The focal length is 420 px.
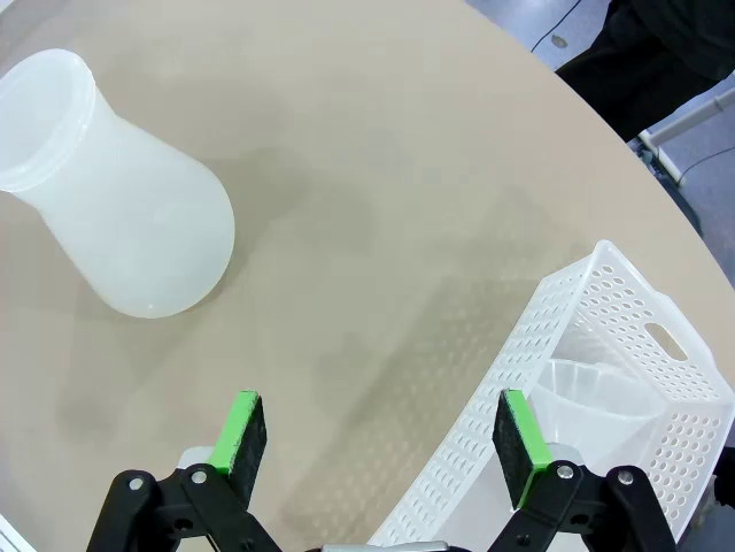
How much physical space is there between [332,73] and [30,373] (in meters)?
0.312

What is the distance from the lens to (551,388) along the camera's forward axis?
28.0cm

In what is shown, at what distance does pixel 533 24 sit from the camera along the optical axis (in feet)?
4.695

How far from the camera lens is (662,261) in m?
0.322

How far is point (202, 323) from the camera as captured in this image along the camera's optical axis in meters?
0.245

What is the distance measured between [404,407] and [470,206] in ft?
0.482

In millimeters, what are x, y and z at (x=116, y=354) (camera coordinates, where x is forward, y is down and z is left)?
(231, 46, 164)

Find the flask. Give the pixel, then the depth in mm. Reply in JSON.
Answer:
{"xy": [115, 213], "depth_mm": 133}

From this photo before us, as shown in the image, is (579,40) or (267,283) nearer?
(267,283)

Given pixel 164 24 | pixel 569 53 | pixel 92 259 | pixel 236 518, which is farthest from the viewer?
pixel 569 53

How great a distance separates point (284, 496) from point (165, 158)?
8.23 inches

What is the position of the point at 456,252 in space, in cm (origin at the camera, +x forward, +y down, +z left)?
(28.1, -2.1, -5.9)

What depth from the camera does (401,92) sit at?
0.955ft

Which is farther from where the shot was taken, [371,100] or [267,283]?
[371,100]

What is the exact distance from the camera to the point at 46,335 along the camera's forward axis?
0.729 feet

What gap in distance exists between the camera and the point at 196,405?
23.7 centimetres

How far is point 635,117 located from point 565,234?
2.054ft

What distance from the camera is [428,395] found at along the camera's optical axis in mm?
264
